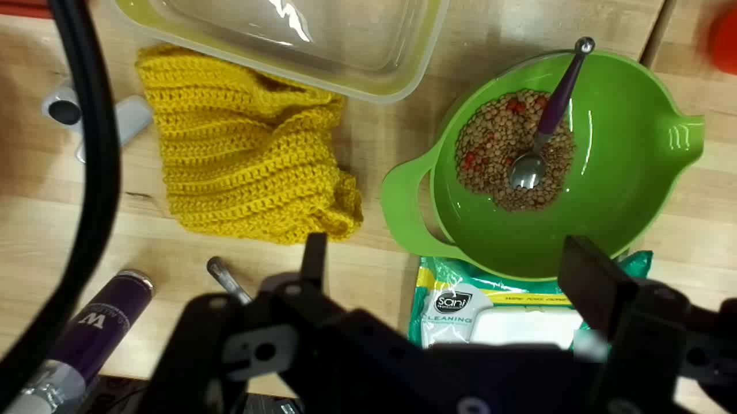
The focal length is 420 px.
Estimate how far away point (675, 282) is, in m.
0.470
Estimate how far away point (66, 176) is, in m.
0.415
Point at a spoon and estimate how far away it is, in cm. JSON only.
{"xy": [557, 107], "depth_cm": 31.5}
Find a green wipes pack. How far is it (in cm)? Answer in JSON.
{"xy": [500, 319], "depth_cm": 43.1}
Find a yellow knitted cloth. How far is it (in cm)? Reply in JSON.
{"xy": [247, 154], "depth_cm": 34.3}
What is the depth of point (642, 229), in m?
0.336
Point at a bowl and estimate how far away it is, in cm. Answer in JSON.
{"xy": [624, 149], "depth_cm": 35.8}
